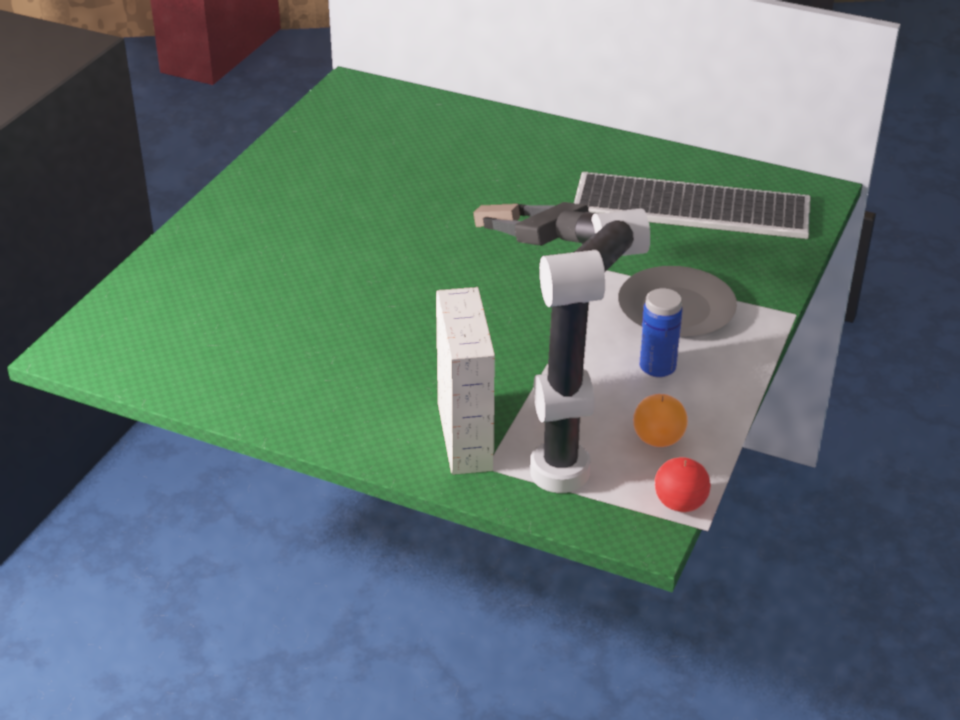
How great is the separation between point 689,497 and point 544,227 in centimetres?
49.0

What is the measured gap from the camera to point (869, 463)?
3468mm

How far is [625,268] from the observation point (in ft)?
9.099

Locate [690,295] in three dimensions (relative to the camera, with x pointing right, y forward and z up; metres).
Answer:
(0.366, 2.704, 0.112)

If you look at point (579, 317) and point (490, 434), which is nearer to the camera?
point (579, 317)

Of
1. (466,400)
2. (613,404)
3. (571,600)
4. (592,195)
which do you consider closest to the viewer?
(466,400)

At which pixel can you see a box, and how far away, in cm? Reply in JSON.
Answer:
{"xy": [465, 380], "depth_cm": 223.9}

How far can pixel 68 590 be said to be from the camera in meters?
3.159

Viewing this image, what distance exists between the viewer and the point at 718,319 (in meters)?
2.636

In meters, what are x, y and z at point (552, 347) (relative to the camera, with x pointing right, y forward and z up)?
(0.101, 2.173, 0.017)

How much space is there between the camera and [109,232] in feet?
10.690

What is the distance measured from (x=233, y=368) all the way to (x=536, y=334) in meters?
0.508

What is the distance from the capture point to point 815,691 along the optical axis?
9.729 feet

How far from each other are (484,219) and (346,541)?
999mm

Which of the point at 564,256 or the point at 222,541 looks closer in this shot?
the point at 564,256

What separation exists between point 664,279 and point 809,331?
64.1 cm

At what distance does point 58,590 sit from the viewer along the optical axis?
10.365 ft

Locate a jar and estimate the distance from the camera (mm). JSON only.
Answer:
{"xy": [661, 333], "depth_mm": 2470}

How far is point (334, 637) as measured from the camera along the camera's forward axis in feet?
10.056
